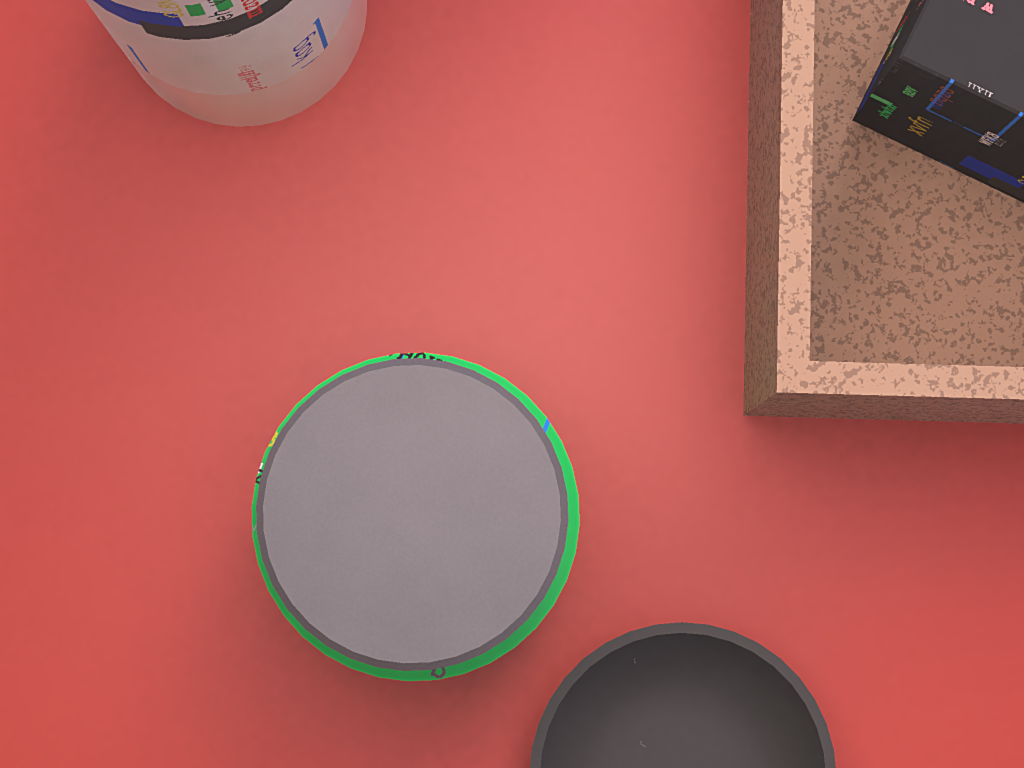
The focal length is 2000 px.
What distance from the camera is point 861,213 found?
0.602 meters

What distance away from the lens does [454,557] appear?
501 millimetres

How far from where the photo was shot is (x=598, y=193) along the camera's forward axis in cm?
60.5

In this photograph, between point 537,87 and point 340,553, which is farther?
point 537,87

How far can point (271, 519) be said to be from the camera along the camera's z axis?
50.1 cm

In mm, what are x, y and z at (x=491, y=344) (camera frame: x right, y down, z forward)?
(-6, -12, 601)

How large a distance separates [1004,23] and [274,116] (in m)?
0.215

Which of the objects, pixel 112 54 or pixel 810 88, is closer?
pixel 810 88

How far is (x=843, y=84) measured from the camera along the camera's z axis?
1.987 feet

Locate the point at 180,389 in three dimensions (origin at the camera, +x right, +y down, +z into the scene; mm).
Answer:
(-99, 2, 599)

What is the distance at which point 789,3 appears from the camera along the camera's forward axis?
534 millimetres

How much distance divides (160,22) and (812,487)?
0.778ft

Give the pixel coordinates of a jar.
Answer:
(415, 516)

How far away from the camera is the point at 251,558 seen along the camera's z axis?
23.40 inches

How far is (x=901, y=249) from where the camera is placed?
60.1 cm

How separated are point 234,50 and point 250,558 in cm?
15.6

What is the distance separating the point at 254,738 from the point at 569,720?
3.69 inches
